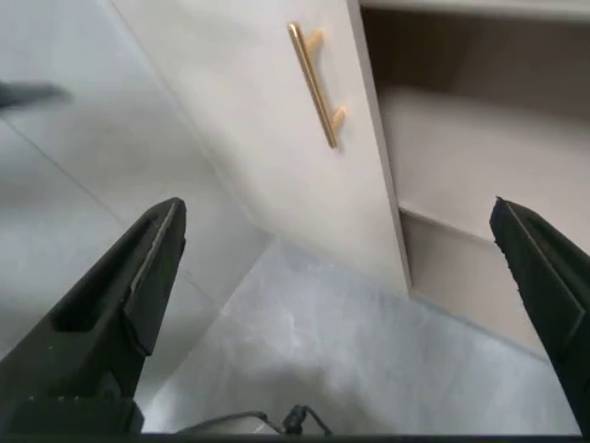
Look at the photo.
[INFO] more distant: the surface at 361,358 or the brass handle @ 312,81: The surface at 361,358
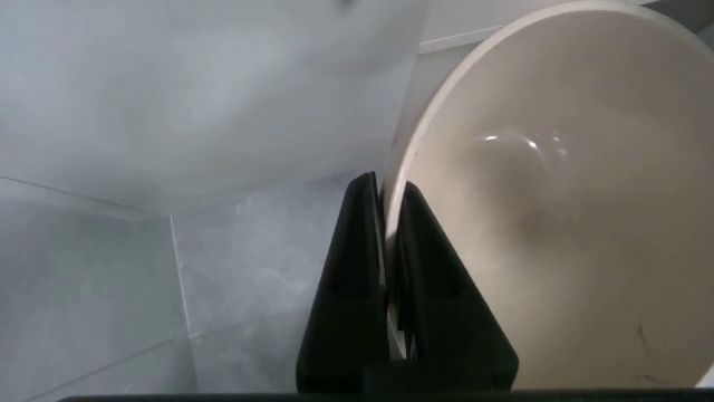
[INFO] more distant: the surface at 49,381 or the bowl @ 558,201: The surface at 49,381
